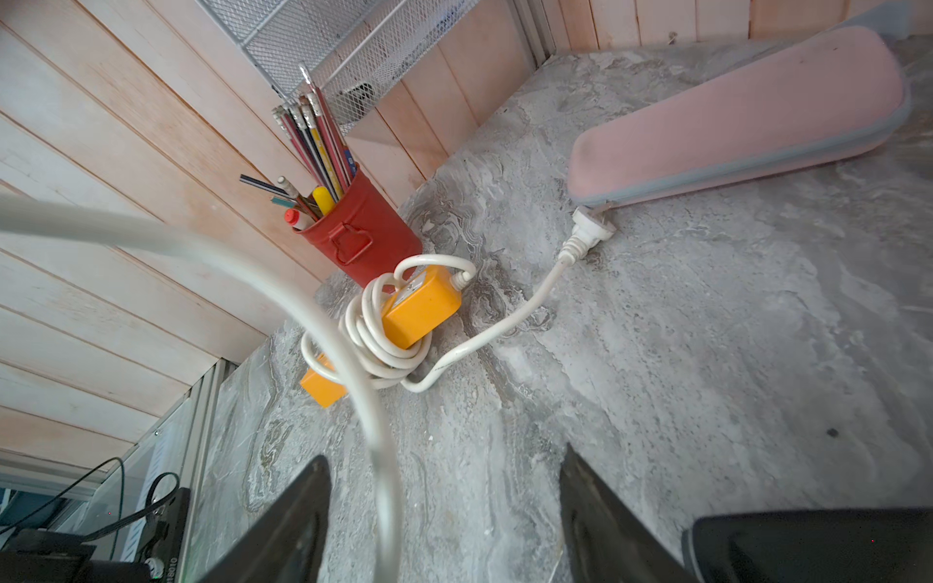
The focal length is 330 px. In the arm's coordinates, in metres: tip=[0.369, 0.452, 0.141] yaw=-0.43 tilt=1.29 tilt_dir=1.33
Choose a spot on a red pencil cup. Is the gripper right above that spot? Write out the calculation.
Red pencil cup: at (364, 237)
Going straight down, the gripper lands at: (574, 539)
Offset right in the image ≈ -0.131 m
Offset up in the image ≈ 0.238 m
Image right, in the arm's axes = (cos(yaw), sin(yaw)) = (cos(-0.43), sin(-0.43)) = (0.909, -0.417)
Image up, in the arm's axes = (-sin(yaw), cos(yaw)) = (0.417, 0.909)
Move = offset right × image right + offset up × image up = -0.131 × (0.909, -0.417) + 0.238 × (0.417, 0.909) = (-0.020, 0.271) m
Goal = tip + move = (0.369, 0.452) + (-0.020, 0.271) = (0.349, 0.723) m
Distance to move = √((-0.020)² + 0.271²) = 0.272 m
Lined up (within 0.02 m)? 0.272 ≥ 0.02, so no
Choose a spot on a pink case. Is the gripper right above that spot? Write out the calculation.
Pink case: at (818, 102)
Going straight down, the gripper lands at: (574, 539)
Offset right in the image ≈ 0.195 m
Offset up in the image ≈ 0.168 m
Image right, in the arm's axes = (cos(yaw), sin(yaw)) = (cos(-0.43), sin(-0.43)) = (0.909, -0.417)
Image up, in the arm's axes = (-sin(yaw), cos(yaw)) = (0.417, 0.909)
Move = offset right × image right + offset up × image up = 0.195 × (0.909, -0.417) + 0.168 × (0.417, 0.909) = (0.247, 0.071) m
Goal = tip + move = (0.369, 0.452) + (0.247, 0.071) = (0.616, 0.523) m
Distance to move = √(0.247² + 0.071²) = 0.257 m
Lined up (within 0.02 m)? 0.257 ≥ 0.02, so no
